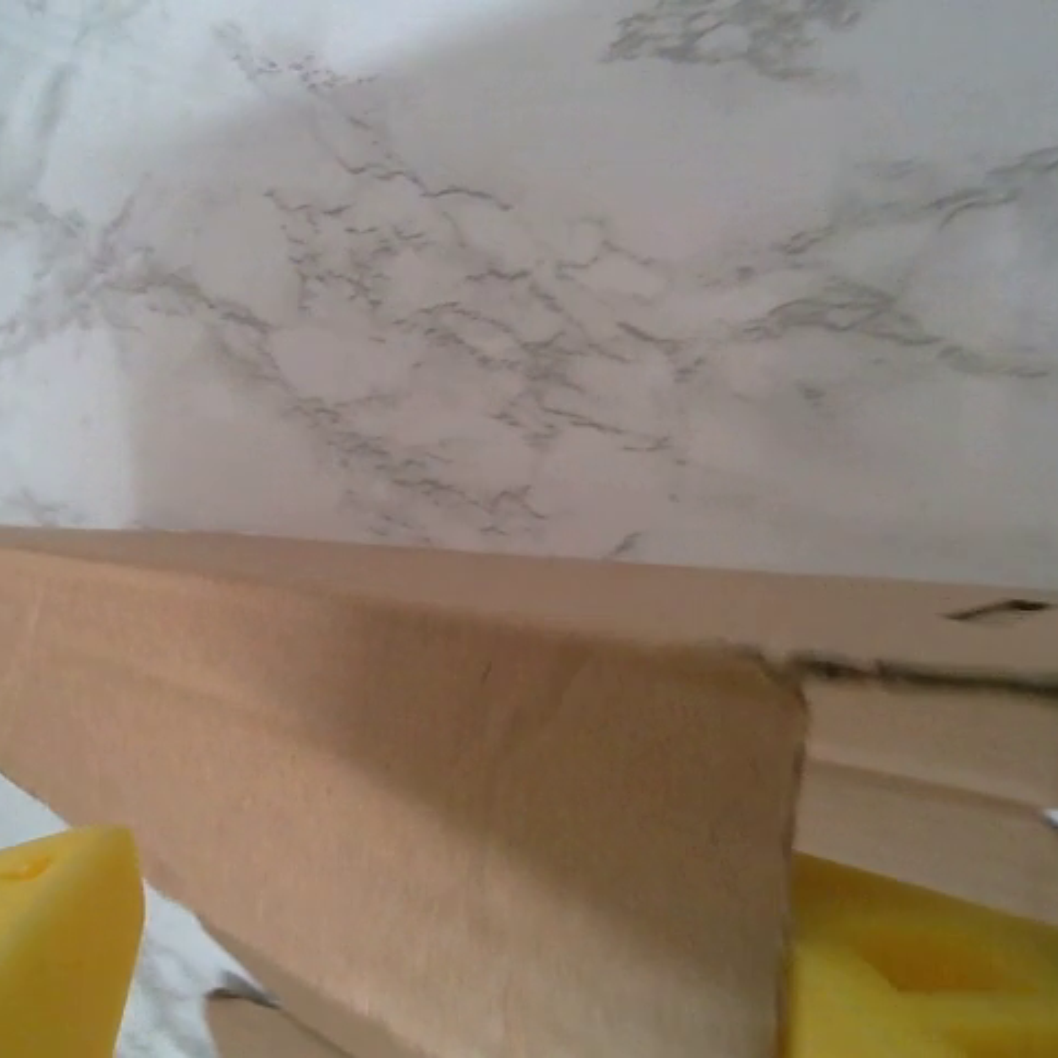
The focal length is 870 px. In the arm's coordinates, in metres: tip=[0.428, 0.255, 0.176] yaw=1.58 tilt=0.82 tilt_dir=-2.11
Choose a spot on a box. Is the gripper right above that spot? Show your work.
Box: pixel (488, 803)
Going straight down, the gripper lands at: (421, 865)
Gap right in the picture ~ 0.009 m
Gap up in the picture ~ 0.010 m
Picture right, in the arm's axes = (cos(yaw), sin(yaw)) = (cos(1.58), sin(1.58)) = (-0.009, 1.000)
Picture up, in the arm's axes = (-sin(yaw), cos(yaw)) = (-1.000, -0.009)
Move = gap right * picture right + gap up * picture up = 0.009 * (-0.009, 1.000) + 0.010 * (-1.000, -0.009) = (-0.010, 0.009) m
New position = tip + move = (0.428, 0.255) + (-0.010, 0.009) = (0.418, 0.264) m
Distance to move = sqrt((-0.010)**2 + 0.009**2) = 0.013 m
Lined up (within 0.02 m)? 0.013 < 0.02, so yes
